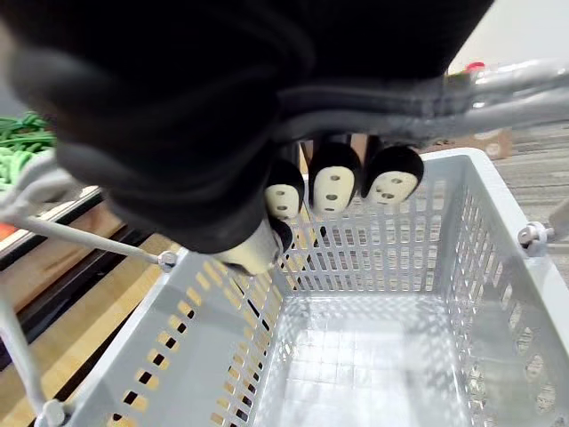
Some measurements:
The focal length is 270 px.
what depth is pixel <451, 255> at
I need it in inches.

about 11.2 inches

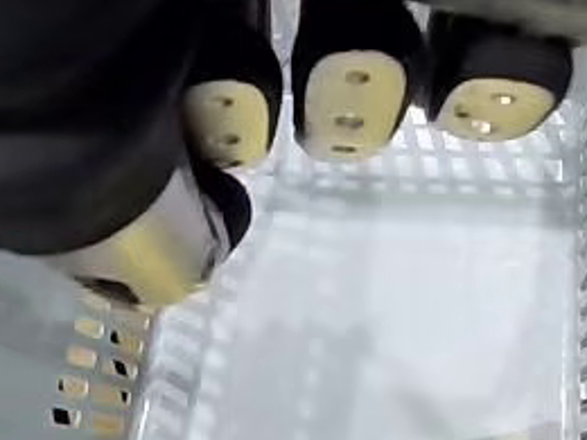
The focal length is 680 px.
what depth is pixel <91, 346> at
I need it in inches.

about 12.3 inches

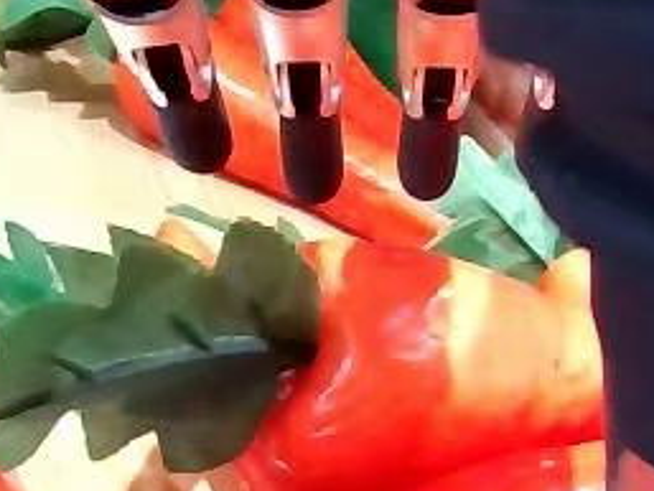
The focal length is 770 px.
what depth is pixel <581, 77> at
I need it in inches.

about 2.2 inches

